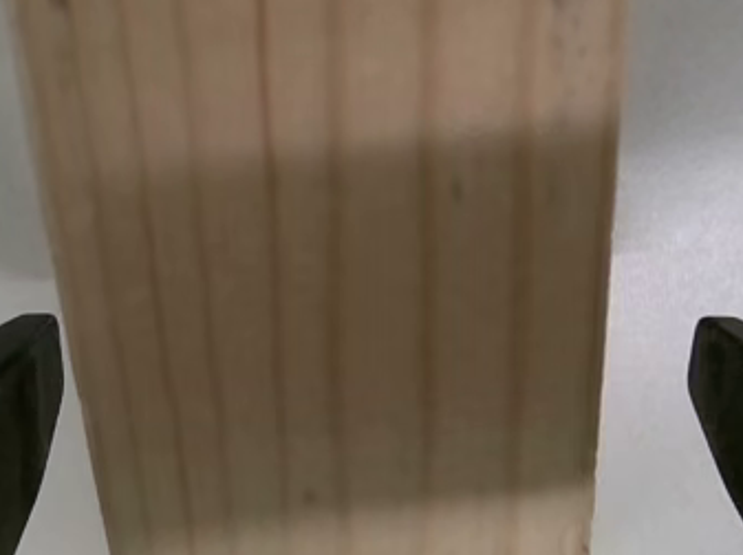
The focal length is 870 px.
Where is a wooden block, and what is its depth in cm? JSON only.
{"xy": [327, 102], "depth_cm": 5.1}
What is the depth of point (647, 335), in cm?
12.8
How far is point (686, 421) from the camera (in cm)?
13.4
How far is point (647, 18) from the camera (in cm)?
10.9
